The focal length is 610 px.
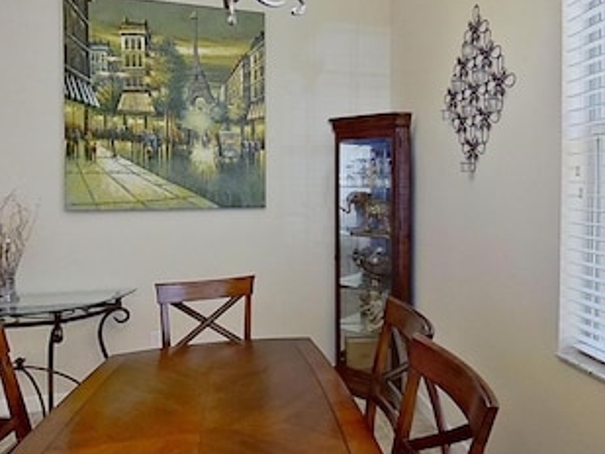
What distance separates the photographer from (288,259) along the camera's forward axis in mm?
4003

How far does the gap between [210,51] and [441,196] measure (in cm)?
171

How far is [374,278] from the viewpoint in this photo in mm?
3791

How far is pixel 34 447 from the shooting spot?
1440mm

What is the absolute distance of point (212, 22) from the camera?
3.86m

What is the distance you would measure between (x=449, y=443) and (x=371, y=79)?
10.3 ft

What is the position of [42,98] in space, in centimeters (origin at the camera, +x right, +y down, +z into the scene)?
(-145, -72, 371)

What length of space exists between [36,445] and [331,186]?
9.22 feet

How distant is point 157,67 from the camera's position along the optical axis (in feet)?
12.5

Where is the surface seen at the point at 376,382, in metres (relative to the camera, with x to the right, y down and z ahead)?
(0.23, 0.47, 1.80)

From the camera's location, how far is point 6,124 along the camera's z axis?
3685mm

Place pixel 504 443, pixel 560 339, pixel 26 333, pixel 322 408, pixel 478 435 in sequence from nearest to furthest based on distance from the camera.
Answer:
pixel 478 435
pixel 322 408
pixel 560 339
pixel 504 443
pixel 26 333

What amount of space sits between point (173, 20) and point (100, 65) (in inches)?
19.6

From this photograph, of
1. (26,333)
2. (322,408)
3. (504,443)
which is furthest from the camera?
(26,333)

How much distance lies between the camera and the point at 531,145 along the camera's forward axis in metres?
2.24

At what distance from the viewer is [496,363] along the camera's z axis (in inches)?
98.9

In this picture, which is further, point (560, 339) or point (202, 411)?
point (560, 339)

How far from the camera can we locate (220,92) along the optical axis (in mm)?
3886

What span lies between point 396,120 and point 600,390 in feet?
6.94

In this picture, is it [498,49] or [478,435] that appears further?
[498,49]

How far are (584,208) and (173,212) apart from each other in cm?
256

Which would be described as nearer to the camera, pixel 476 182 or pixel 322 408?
pixel 322 408

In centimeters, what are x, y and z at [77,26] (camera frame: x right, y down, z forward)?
(-126, -113, 373)
